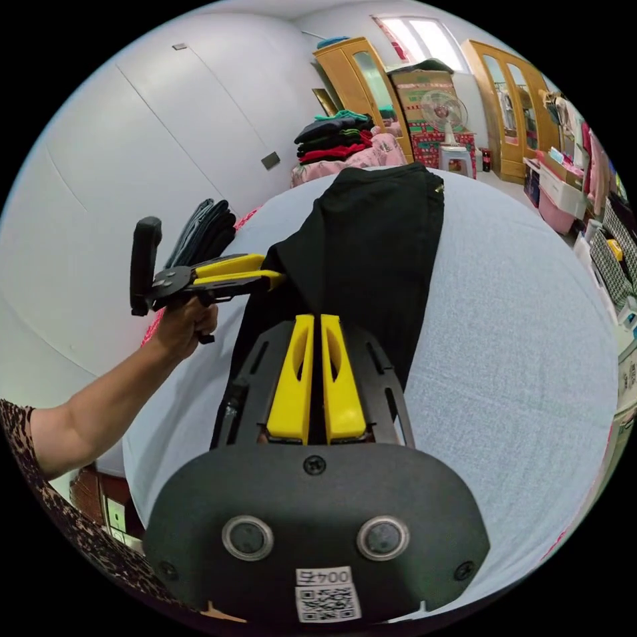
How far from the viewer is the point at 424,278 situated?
0.226 metres

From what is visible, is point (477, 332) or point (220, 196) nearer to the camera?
point (477, 332)

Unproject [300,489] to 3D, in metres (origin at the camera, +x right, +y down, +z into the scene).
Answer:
(-0.005, 0.047, 0.038)

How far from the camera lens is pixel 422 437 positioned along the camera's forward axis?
0.497 ft

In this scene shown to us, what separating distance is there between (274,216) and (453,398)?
0.710 metres

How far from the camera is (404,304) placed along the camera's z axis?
216 mm

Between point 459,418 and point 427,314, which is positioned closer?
point 459,418

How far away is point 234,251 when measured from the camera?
1.975ft

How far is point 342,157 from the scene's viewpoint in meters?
1.043

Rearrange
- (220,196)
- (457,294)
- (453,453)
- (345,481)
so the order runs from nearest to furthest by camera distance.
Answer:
1. (345,481)
2. (453,453)
3. (457,294)
4. (220,196)

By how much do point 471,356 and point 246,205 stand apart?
1.393 meters

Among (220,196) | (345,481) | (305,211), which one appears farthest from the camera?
(220,196)

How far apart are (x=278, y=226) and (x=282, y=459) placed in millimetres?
610

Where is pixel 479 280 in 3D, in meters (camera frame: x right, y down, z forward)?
(0.220, -0.053, 0.196)

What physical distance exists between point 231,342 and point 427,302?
1.167 ft

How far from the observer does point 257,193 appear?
44.70 inches

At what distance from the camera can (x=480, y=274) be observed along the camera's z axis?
0.199 metres

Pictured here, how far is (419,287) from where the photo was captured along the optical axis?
0.222m

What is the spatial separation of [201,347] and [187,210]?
0.895 metres

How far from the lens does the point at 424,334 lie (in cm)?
20.2

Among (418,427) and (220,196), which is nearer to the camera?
(418,427)

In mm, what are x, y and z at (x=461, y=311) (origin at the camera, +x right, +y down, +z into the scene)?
(178, -10, 193)

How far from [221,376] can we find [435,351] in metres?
0.358
